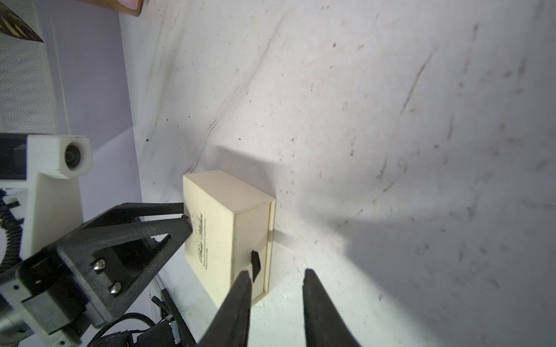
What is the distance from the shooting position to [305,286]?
0.088 metres

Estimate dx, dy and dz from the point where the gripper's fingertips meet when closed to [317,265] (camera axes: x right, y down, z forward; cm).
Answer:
(2.6, 0.5, 2.5)

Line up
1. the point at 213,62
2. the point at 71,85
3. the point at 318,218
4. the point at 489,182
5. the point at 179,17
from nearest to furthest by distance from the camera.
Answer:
the point at 489,182 < the point at 318,218 < the point at 213,62 < the point at 179,17 < the point at 71,85

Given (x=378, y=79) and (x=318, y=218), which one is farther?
(x=318, y=218)

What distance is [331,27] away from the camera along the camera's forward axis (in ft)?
0.312

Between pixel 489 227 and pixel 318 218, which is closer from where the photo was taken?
pixel 489 227

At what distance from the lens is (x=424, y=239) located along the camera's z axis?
7.9 centimetres

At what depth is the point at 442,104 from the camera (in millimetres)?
70

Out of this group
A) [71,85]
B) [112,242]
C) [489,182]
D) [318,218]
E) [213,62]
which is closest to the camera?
[489,182]

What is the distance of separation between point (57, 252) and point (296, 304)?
0.582 feet

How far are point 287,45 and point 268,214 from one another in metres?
0.101

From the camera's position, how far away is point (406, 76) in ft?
0.250

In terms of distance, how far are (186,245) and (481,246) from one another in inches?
7.70

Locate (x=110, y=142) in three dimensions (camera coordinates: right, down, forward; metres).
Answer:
(-0.440, -0.067, 0.525)

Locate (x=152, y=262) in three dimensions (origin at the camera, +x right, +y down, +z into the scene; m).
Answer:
(-0.103, 0.073, 0.164)

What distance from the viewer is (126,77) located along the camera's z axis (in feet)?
1.743

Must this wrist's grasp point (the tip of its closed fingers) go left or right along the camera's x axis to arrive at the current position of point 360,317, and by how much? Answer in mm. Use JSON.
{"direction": "right", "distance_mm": 45}

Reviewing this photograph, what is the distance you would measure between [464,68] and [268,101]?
96 millimetres

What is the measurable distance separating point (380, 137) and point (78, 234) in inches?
8.40

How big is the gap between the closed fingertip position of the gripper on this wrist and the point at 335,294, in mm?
43

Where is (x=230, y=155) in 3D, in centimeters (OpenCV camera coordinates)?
(-3.8, -1.2, 17.3)

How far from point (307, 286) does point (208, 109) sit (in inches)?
6.74

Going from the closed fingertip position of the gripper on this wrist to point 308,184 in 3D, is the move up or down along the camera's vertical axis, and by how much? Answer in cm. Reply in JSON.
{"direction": "up", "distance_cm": 4.3}

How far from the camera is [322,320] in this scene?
2.54 inches

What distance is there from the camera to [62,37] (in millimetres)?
452

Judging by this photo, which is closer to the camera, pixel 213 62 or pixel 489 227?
pixel 489 227

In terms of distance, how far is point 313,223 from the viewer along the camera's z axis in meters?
0.118
